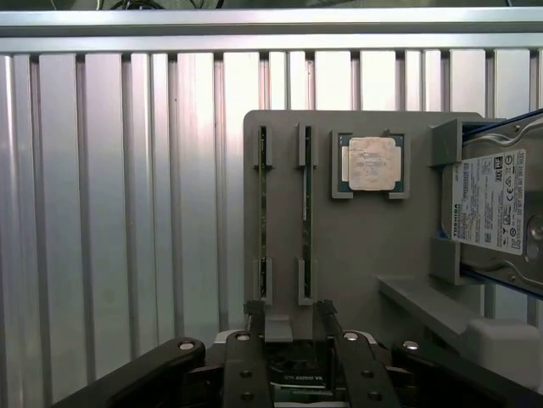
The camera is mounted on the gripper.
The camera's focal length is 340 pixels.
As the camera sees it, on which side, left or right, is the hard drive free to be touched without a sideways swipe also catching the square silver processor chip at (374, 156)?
right
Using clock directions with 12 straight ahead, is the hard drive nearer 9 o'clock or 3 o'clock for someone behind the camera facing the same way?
3 o'clock
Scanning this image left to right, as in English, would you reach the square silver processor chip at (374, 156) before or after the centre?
after
